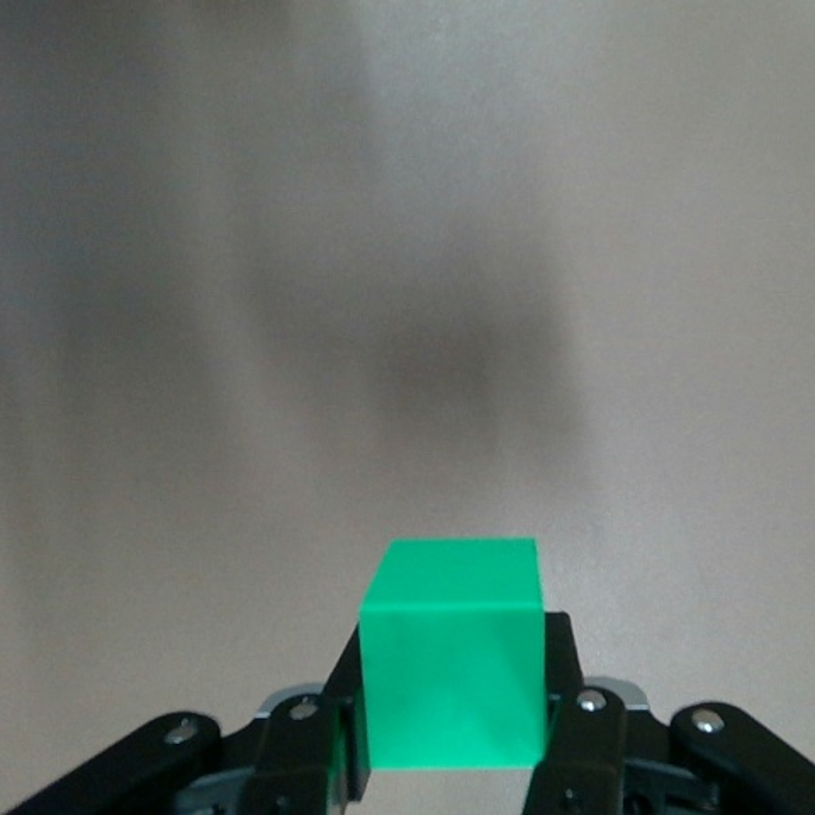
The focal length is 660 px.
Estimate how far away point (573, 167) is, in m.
0.290
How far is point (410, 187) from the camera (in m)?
0.290
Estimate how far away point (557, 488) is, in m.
0.287
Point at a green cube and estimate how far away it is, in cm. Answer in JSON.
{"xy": [452, 612], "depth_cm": 12.5}
